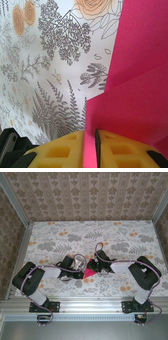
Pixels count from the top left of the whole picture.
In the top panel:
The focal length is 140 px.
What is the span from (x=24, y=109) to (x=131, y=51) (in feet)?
0.798

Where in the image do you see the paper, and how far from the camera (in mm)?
[151,87], 59 mm

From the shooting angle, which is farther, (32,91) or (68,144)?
(32,91)

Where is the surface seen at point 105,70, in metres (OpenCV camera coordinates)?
(0.017, -0.010, 0.103)

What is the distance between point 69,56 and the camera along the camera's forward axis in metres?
0.131

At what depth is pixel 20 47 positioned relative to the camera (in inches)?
8.43

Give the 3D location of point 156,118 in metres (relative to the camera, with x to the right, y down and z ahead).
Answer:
(0.033, 0.016, 0.061)

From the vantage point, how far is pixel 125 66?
0.278 ft

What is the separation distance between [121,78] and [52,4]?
103mm

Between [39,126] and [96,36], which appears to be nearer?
[96,36]

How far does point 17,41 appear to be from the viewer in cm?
21.7

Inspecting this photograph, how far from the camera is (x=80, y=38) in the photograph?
115mm

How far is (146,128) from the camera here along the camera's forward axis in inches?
2.57

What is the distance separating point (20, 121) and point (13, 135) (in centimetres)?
15.5

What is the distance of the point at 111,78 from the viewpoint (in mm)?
96

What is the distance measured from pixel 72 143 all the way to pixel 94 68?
0.061 metres

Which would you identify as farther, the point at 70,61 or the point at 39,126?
the point at 39,126

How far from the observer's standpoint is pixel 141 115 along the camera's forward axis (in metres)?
0.065
